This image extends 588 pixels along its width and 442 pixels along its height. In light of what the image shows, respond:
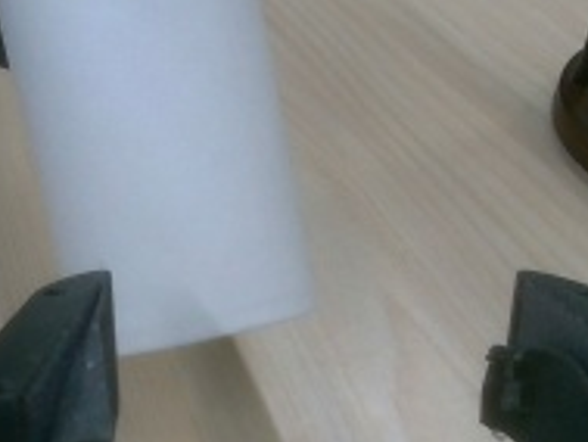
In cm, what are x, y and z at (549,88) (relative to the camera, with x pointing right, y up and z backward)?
(10.3, 5.3, -28.7)

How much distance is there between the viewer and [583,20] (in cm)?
32.5

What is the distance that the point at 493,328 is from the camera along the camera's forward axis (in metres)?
0.202

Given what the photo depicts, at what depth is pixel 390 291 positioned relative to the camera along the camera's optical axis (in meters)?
0.212

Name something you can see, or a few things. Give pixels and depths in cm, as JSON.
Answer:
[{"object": "cup", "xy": [144, 116], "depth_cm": 12.5}]

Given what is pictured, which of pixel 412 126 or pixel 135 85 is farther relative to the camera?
pixel 412 126

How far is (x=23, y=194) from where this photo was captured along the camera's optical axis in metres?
0.242

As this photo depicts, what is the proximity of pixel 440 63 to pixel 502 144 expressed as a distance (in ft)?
0.184

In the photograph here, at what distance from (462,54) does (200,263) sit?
0.215m

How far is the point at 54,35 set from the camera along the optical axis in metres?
0.126

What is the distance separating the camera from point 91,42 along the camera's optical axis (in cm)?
12.4

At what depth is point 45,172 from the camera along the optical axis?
0.134 metres

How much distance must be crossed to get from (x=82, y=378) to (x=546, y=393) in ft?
0.194

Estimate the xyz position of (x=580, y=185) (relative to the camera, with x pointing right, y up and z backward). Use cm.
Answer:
(10.0, 1.2, -24.6)

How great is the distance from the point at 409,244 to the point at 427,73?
0.100 m

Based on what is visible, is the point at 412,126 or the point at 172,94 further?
the point at 412,126

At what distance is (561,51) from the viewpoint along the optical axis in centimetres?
30.7

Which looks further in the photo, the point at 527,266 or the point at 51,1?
the point at 527,266
